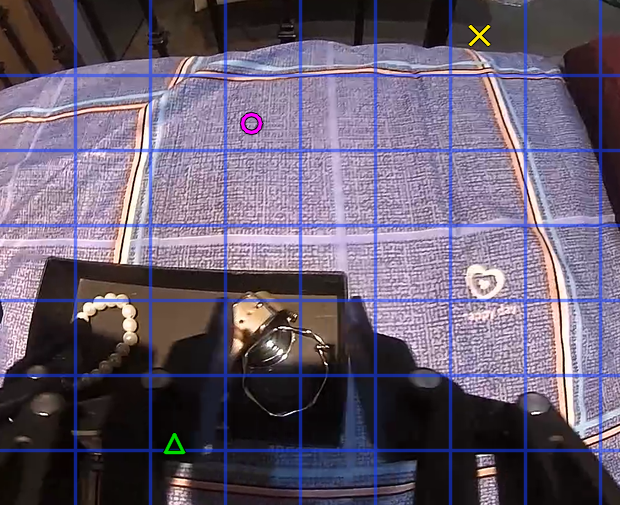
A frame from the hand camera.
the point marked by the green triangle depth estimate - 7 cm
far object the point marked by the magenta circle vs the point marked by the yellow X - the point marked by the yellow X
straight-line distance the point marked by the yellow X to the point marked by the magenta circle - 113 cm
